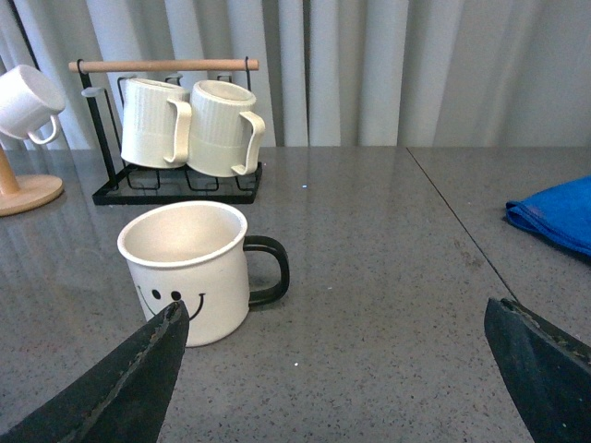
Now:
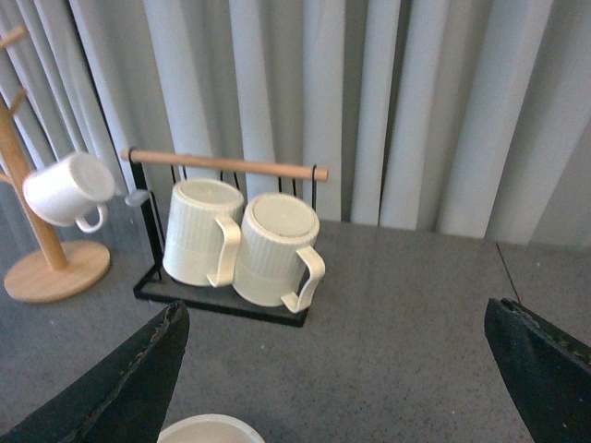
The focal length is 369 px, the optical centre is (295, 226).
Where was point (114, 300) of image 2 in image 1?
[75, 208]
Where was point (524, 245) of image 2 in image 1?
[429, 147]
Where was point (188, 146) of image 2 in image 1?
hidden
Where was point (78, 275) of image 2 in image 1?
[34, 194]
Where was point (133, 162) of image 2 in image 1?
[82, 73]
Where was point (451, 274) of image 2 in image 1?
[372, 165]
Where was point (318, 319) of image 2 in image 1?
[265, 198]
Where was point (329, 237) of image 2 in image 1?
[268, 156]
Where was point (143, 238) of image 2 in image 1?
[92, 171]
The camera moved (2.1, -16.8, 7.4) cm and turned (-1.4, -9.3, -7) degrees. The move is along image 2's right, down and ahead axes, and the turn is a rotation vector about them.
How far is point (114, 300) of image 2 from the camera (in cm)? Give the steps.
Match in image 1: (75, 208)
Lens distortion: small
Without the rotation = (75, 208) rotated by (1.4, 9.3, 7) degrees = (153, 179)
Disparity in y = 179 - 300 = -121 px
Pixels from centre = 179 - 226 = -47 px
Depth = (focal length * move down - pixels from centre * move ahead) / disparity = (369 * (-16.8) - (-47) * 7.4) / (-121) = (-6199.2 - (-347.8)) / (-121) = -5851.4 / (-121) = 48.4 cm
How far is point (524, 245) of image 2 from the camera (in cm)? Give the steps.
Match in image 1: (429, 147)
Lens distortion: small
Without the rotation = (429, 147) rotated by (1.4, 9.3, 7) degrees = (513, 153)
Disparity in y = 153 - 245 = -92 px
Pixels from centre = 153 - 226 = -73 px
Depth = (focal length * move down - pixels from centre * move ahead) / disparity = (369 * (-16.8) - (-73) * 7.4) / (-92) = (-6199.2 - (-540.2)) / (-92) = -5659 / (-92) = 61.5 cm
